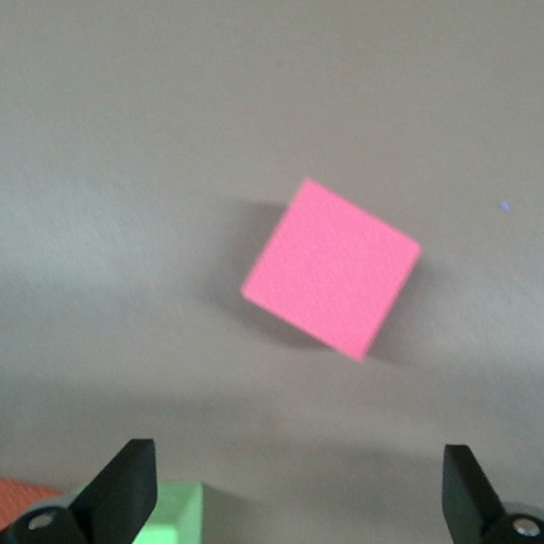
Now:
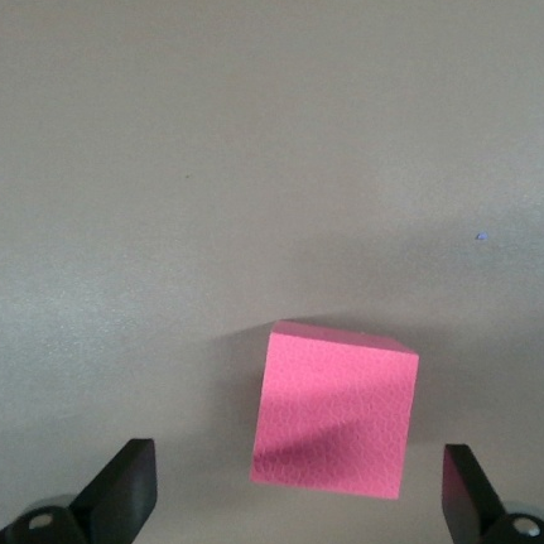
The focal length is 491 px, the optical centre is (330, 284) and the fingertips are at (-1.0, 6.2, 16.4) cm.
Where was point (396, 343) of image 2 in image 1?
[404, 233]
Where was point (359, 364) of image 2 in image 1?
[368, 232]
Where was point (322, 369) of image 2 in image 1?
[336, 222]
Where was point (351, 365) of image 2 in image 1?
[361, 230]
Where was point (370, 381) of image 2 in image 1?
[371, 250]
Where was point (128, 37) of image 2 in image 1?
out of view
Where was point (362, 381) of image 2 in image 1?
[366, 246]
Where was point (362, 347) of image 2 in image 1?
[376, 220]
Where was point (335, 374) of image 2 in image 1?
[345, 231]
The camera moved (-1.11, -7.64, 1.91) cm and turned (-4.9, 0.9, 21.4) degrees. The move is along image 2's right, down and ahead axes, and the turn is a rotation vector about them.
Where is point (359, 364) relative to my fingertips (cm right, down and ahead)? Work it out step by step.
Same point in image 1: (368, 232)
Lens distortion: small
Corrected for the turn = (368, 232) rotated by (4.9, -0.9, -21.4) degrees = (331, 181)
Disparity in y = 181 - 364 = -183 px
Pixels from centre = 181 - 284 = -103 px
Depth = (focal length * move down - pixels from centre * move ahead) / disparity = (491 * (-7.64) - (-103) * 1.91) / (-183) = (-3751.24 - (-196.73)) / (-183) = -3554.51 / (-183) = 19.4 cm
Right of the camera = (x - centre x) * depth / focal length = (359 - 330) * 19.4 / 491 = 1.1 cm
Down from the camera = (y - centre y) * depth / focal length = (364 - 284) * 19.4 / 491 = 3.2 cm
From the fingertips = (right, down, depth) - fingertips = (1.1, 3.2, 19.4) - (-1.0, 6.2, 16.4) = (2.1, -3.0, 3.0) cm
If I closed now, would that point be between the fingertips? no
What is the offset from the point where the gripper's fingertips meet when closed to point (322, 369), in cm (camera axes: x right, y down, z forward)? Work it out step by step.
Same point in image 1: (336, 222)
Lens distortion: small
Corrected for the turn = (336, 222) rotated by (4.9, -0.9, -21.4) degrees = (297, 183)
Disparity in y = 183 - 369 = -186 px
Pixels from centre = 183 - 284 = -101 px
Depth = (focal length * move down - pixels from centre * move ahead) / disparity = (491 * (-7.64) - (-101) * 1.91) / (-186) = (-3751.24 - (-192.91)) / (-186) = -3558.33 / (-186) = 19.1 cm
Right of the camera = (x - centre x) * depth / focal length = (322 - 330) * 19.1 / 491 = -0.3 cm
Down from the camera = (y - centre y) * depth / focal length = (369 - 284) * 19.1 / 491 = 3.3 cm
From the fingertips = (right, down, depth) - fingertips = (-0.3, 3.3, 19.1) - (-1.0, 6.2, 16.4) = (0.7, -2.9, 2.7) cm
If I closed now, would that point be between the fingertips? no
